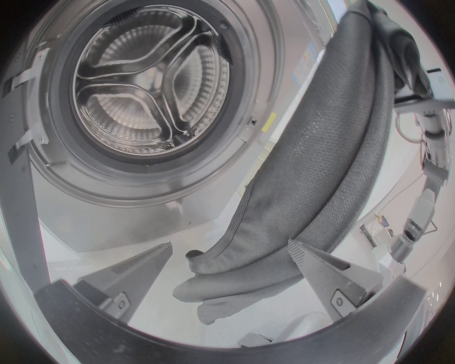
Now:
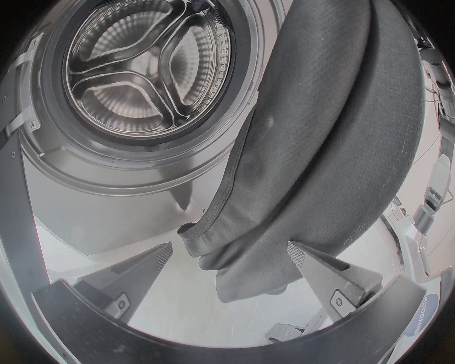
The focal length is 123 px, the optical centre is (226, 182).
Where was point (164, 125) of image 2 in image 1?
[162, 138]
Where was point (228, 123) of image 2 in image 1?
[218, 151]
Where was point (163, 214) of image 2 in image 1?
[153, 224]
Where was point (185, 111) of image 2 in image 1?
[183, 126]
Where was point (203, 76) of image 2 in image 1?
[204, 93]
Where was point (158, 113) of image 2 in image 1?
[157, 126]
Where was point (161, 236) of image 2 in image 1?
[149, 241]
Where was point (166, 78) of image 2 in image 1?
[168, 94]
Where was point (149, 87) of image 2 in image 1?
[151, 101]
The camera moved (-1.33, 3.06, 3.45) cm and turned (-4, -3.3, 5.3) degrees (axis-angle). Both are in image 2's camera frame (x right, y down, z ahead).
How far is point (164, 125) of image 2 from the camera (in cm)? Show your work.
Same point in image 1: (162, 138)
Lens distortion: too large to triangulate
Depth by eye ~ 43.1 cm
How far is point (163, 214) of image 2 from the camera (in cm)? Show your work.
Same point in image 1: (153, 224)
Lens distortion: too large to triangulate
Depth by eye ~ 30.4 cm
